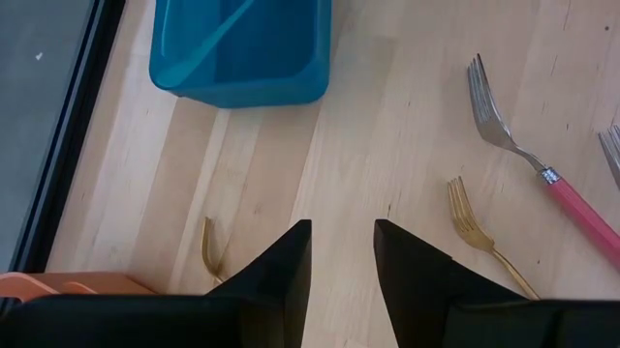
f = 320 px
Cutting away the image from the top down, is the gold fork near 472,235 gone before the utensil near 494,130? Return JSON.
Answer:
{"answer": "no"}
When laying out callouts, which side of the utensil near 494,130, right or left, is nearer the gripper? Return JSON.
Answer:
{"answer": "left"}
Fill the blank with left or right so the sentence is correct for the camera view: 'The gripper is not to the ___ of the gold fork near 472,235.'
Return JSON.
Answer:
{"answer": "right"}
